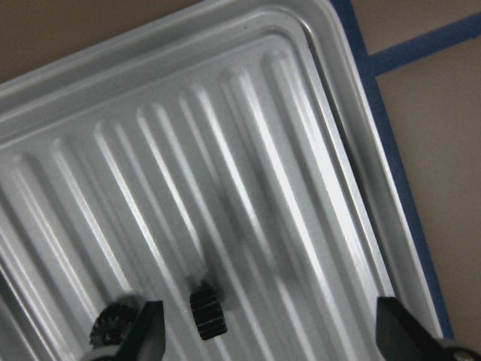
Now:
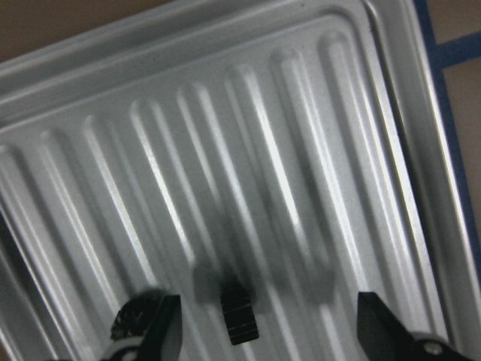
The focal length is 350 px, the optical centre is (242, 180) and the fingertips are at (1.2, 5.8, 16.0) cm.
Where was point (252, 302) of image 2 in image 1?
[219, 300]
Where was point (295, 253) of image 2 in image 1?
[257, 252]
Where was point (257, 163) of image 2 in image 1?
[215, 172]
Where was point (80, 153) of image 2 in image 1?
[50, 173]
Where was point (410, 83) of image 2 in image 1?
[346, 92]
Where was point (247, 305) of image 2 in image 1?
[214, 302]
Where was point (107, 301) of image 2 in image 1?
[85, 309]
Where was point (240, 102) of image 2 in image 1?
[195, 118]
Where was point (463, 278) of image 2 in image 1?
[409, 264]
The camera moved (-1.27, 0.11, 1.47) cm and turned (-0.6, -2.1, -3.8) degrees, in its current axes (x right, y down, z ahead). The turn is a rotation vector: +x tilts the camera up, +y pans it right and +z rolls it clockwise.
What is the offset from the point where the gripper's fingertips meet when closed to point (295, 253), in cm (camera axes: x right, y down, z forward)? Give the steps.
Match in image 1: (257, 252)
Lens distortion: small
With the camera's turn undone = (257, 252) rotated by (0.6, 2.1, 3.8) degrees = (265, 250)
Parallax in x = 265 − 295 = -30 px
Pixels from centre = 265 − 242 = 23 px
Depth = (focal length × move right − pixels from centre × move ahead) / parallax = (350 × (-1.27) − 23 × 1.47) / (-30) = (-444.5 − 33.81) / (-30) = -478.31 / (-30) = 15.9 cm
Right of the camera = (x − centre x) × depth / focal length = (295 − 242) × 15.9 / 350 = 2.4 cm
Down from the camera = (y − centre y) × depth / focal length = (253 − 180) × 15.9 / 350 = 3.3 cm
From the fingertips = (right, down, depth) − fingertips = (2.4, 3.3, 15.9) − (1.2, 5.8, 16.0) = (1.2, -2.5, -0.1) cm
Between the fingers? no
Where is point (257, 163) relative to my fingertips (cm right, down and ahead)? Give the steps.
Match in image 1: (215, 172)
Lens distortion: small
With the camera's turn undone = (215, 172) rotated by (0.6, 2.1, 3.8) degrees = (229, 167)
Parallax in x = 229 − 257 = -28 px
Pixels from centre = 229 − 242 = -13 px
Depth = (focal length × move right − pixels from centre × move ahead) / parallax = (350 × (-1.27) − (-13) × 1.47) / (-28) = (-444.5 − (-19.11)) / (-28) = -425.39 / (-28) = 15.2 cm
Right of the camera = (x − centre x) × depth / focal length = (257 − 242) × 15.2 / 350 = 0.7 cm
Down from the camera = (y − centre y) × depth / focal length = (163 − 180) × 15.2 / 350 = -0.7 cm
From the fingertips = (right, down, depth) − fingertips = (0.7, -0.7, 15.2) − (1.2, 5.8, 16.0) = (-0.5, -6.5, -0.8) cm
Between the fingers? no
